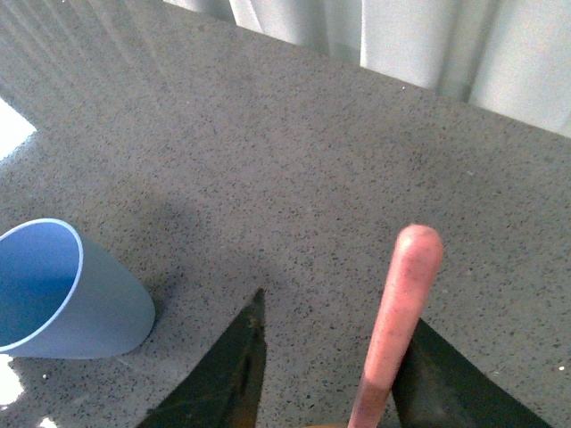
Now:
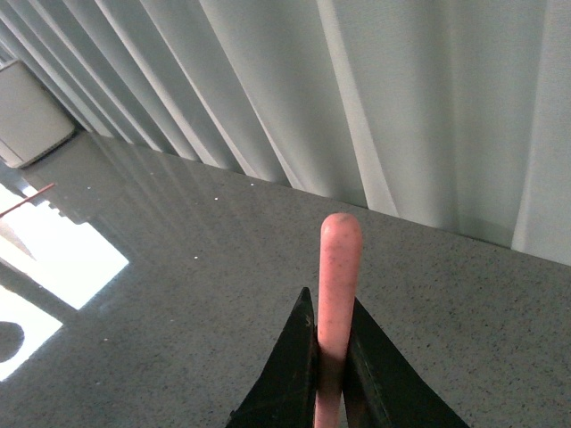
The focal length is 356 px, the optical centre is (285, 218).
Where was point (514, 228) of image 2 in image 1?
[359, 39]
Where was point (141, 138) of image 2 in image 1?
out of view
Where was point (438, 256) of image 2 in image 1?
[287, 69]
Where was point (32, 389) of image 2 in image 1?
out of view
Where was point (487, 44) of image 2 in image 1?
out of view
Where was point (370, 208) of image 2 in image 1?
[235, 21]
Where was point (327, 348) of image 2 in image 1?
on the gripper
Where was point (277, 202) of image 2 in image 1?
[141, 14]
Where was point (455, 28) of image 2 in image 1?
out of view
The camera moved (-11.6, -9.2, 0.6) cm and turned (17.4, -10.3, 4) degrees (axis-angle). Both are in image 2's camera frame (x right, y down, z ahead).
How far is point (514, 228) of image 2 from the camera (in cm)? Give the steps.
In image 1: (359, 39)
Lens distortion: small
Corrected for the turn = (359, 39) rotated by (-17.4, 10.3, -4) degrees = (410, 148)
Parallax in x = 410 - 514 = -104 px
Pixels from centre = 410 - 285 = 125 px
Depth = (focal length * move right - pixels from centre * move ahead) / parallax = (356 * (-11.6) - 125 * 0.6) / (-104) = (-4129.6 - 75) / (-104) = -4204.6 / (-104) = 40.4 cm
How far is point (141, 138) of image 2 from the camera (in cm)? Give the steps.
In image 1: out of view, so can't triangulate
Estimated depth: about 105.6 cm
